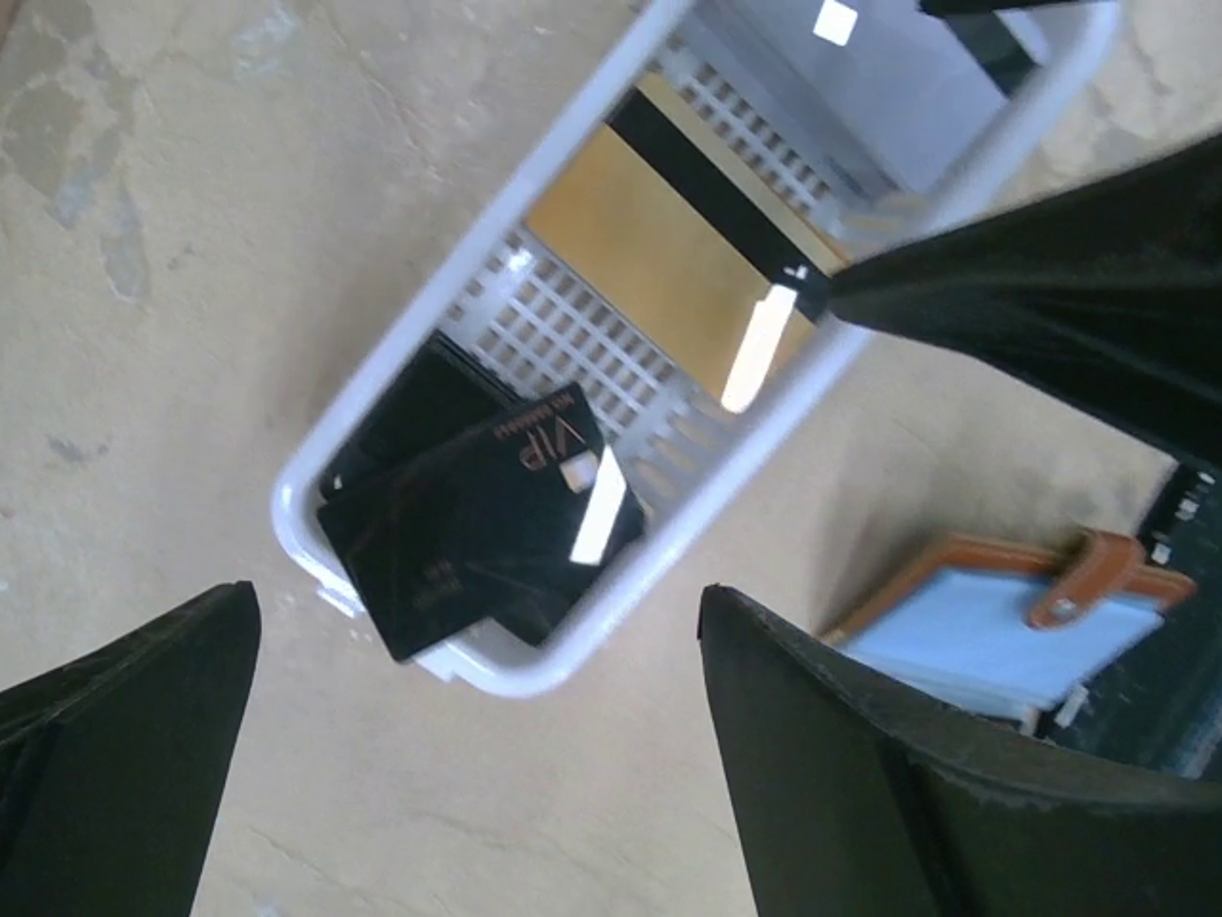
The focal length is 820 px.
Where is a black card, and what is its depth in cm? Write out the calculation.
Location: (480, 535)
Endpoints: (365, 603), (621, 479)
Size in the image = √((621 - 365)² + (603 - 479)²) = 284 px
Real size ≈ 8.4 cm
Depth = focal length × real size / size in the image = 820 × 8.4 / 284 = 24.3 cm
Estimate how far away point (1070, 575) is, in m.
0.257
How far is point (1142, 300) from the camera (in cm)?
11.3
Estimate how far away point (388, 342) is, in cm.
22.1
